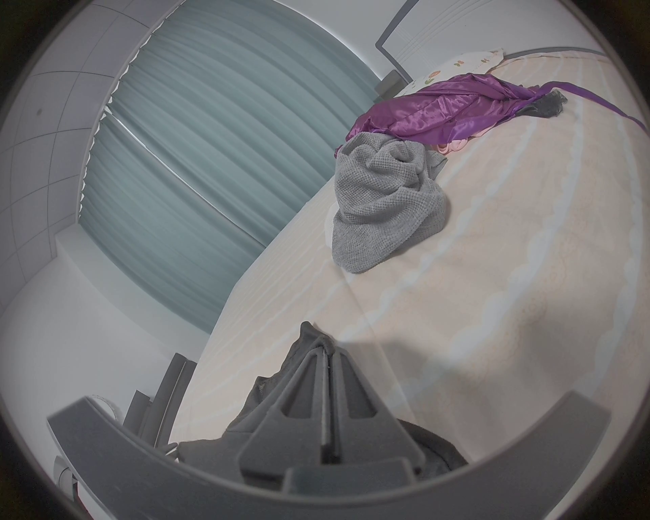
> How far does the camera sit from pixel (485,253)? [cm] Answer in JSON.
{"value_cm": 11.0}
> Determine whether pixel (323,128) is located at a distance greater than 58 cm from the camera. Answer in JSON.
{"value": true}
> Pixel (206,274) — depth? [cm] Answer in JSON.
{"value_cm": 153.4}
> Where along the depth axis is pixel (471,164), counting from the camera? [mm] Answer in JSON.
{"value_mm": 175}
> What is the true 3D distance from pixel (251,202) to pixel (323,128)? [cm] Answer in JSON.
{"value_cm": 77.2}
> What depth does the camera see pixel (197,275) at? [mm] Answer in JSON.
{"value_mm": 1525}
